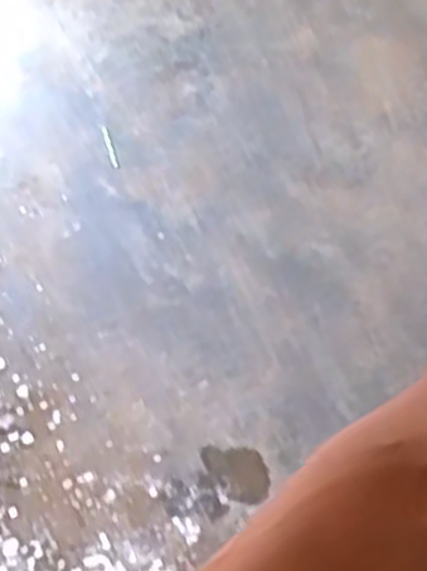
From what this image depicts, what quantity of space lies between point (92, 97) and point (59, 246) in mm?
481

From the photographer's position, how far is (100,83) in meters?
2.097

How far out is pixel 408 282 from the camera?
1.574m

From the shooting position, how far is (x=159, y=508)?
1.430 m

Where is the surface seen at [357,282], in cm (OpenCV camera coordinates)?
(26.3, -0.6, 164.1)

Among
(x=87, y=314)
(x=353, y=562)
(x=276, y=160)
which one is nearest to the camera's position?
(x=353, y=562)

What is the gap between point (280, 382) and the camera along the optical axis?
1520mm

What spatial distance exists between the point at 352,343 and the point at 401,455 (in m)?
1.123

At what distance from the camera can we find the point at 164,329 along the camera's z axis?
5.379 feet

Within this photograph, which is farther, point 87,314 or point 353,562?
point 87,314

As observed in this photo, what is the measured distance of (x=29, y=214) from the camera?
182.4 centimetres

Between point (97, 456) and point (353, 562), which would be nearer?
point (353, 562)

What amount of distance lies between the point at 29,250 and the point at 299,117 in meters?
0.638

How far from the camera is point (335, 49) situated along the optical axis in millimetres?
2043

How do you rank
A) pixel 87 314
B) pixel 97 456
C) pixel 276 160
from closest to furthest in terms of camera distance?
pixel 97 456 < pixel 87 314 < pixel 276 160

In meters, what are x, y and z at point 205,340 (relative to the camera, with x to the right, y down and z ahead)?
(-0.013, 0.097, 1.599)

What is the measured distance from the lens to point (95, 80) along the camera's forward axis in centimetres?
212.0

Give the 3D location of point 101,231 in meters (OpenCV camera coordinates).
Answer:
(-0.222, -0.108, 1.771)

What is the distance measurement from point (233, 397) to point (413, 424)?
1.107 m

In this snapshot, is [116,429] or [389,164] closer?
[116,429]

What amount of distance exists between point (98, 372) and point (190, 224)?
35.4 cm

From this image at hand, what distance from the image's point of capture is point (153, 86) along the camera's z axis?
201.0cm

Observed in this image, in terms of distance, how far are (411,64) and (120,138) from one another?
674 millimetres
